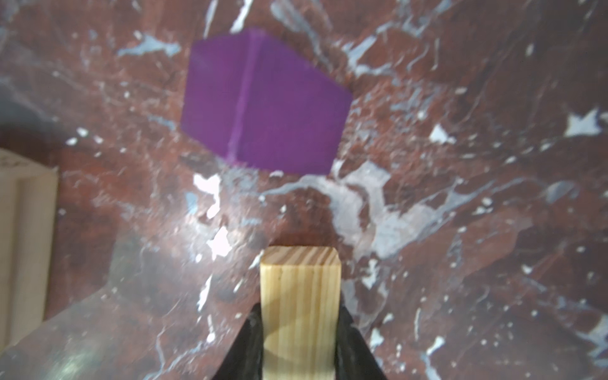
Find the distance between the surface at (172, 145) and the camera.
8.2 centimeters.
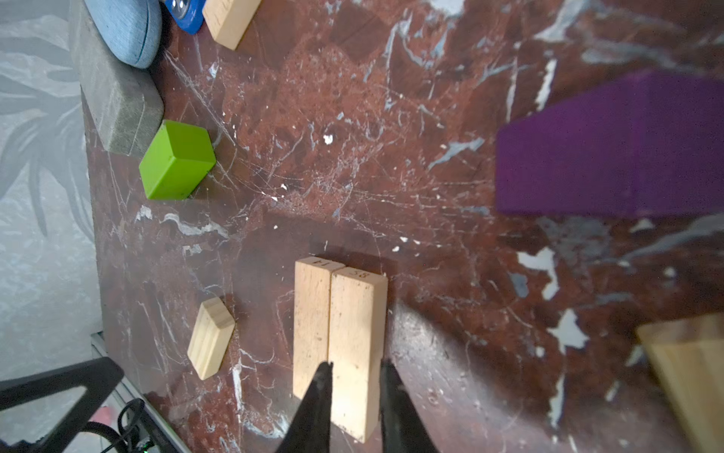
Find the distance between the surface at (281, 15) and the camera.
14.9 centimeters.
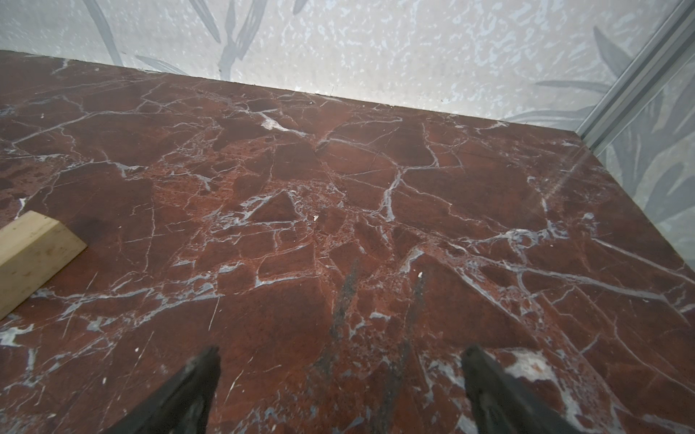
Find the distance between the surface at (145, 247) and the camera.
20.0 centimeters.
